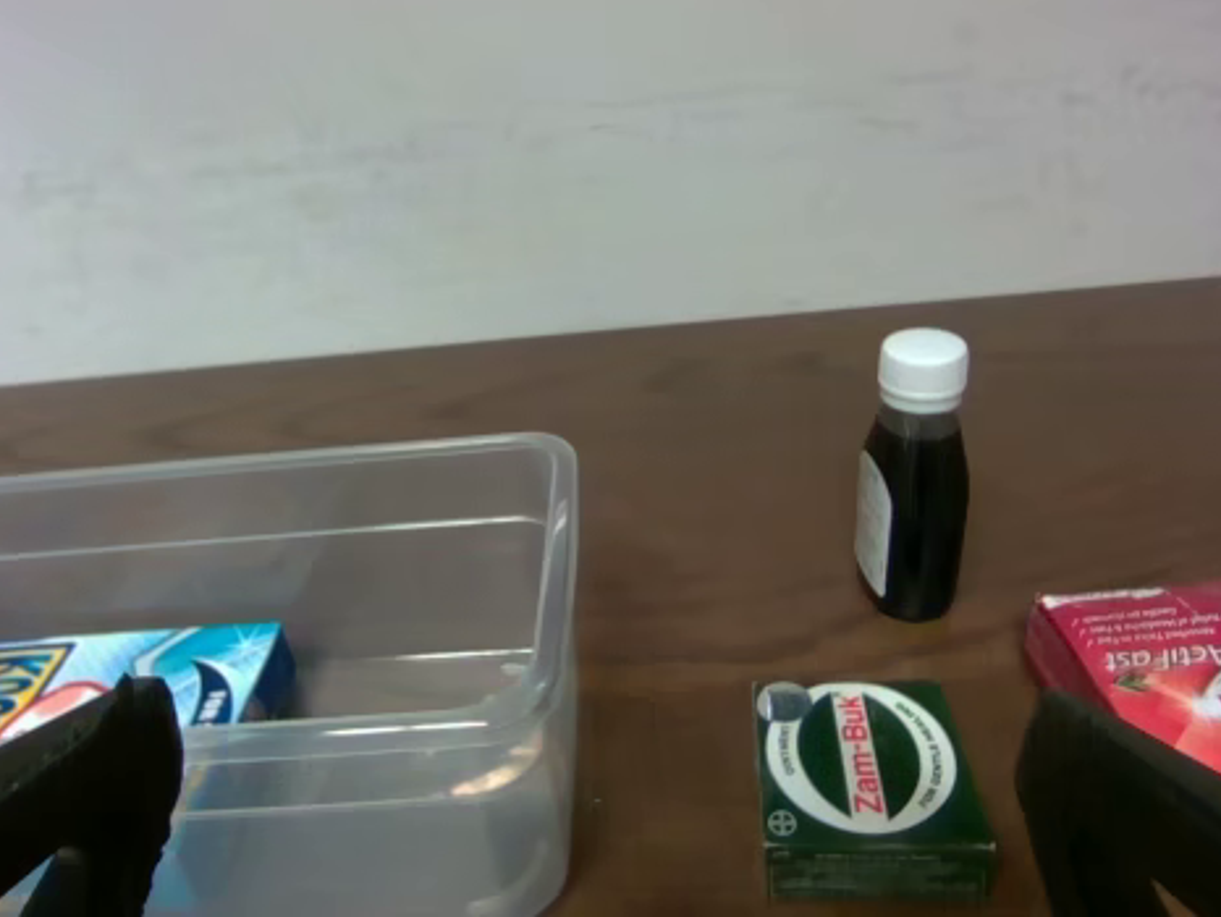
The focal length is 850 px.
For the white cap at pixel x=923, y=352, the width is 1.1 in.
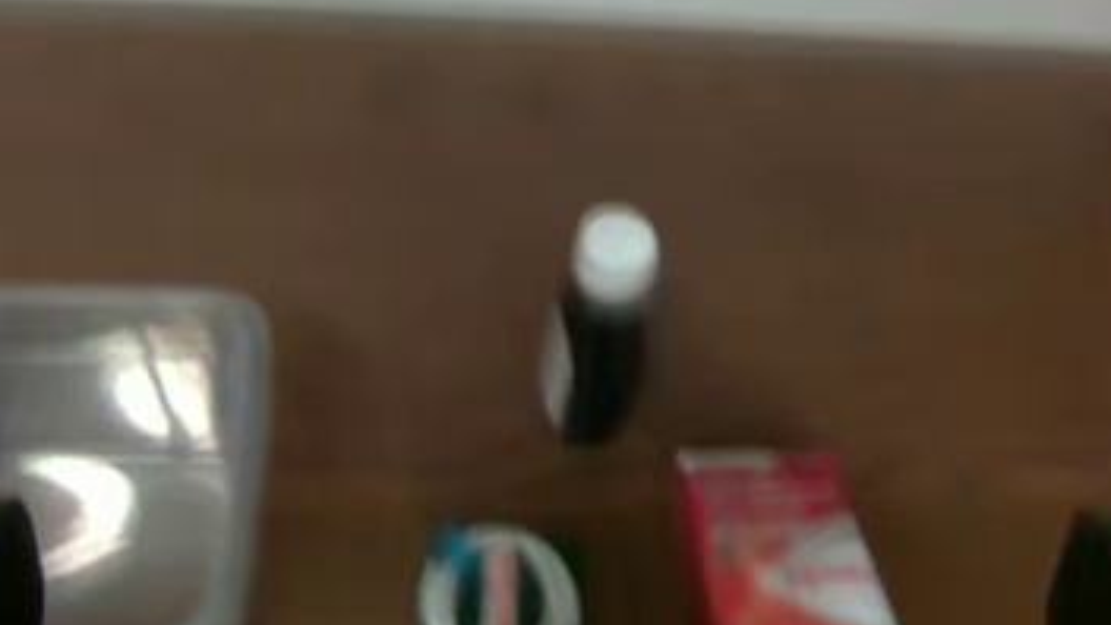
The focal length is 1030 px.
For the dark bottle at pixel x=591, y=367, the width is 1.5 in.
